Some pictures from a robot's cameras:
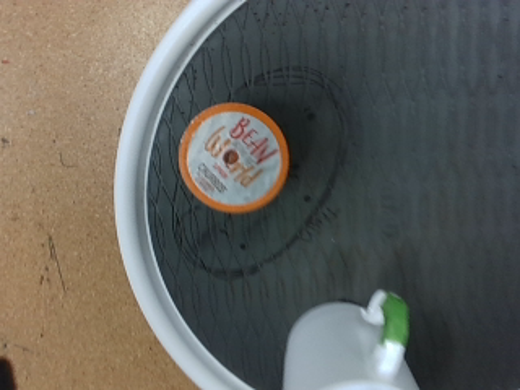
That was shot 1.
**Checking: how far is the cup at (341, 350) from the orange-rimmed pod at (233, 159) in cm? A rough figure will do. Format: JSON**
{"estimate_cm": 11}

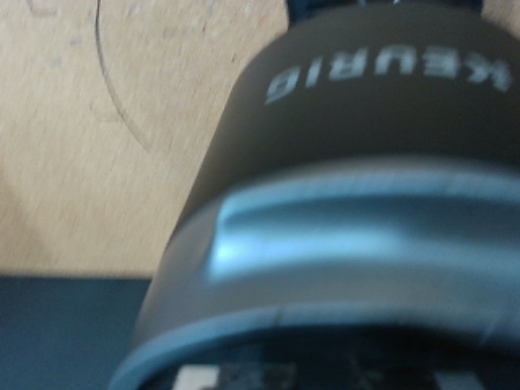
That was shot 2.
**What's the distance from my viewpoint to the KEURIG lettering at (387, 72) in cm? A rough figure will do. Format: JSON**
{"estimate_cm": 11}

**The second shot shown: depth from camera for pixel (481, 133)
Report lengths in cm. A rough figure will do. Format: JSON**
{"estimate_cm": 9}

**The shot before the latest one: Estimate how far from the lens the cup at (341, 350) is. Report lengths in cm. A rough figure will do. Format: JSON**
{"estimate_cm": 24}

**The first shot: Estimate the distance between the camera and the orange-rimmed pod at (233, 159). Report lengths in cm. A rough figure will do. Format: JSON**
{"estimate_cm": 23}

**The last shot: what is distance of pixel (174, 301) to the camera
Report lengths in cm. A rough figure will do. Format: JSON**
{"estimate_cm": 8}

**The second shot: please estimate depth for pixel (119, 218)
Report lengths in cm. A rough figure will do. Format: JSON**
{"estimate_cm": 54}

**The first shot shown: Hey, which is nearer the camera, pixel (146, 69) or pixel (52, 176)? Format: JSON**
{"estimate": "pixel (146, 69)"}

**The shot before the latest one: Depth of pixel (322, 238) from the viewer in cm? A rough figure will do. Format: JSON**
{"estimate_cm": 28}

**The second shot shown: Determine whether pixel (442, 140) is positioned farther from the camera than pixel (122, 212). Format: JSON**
{"estimate": false}

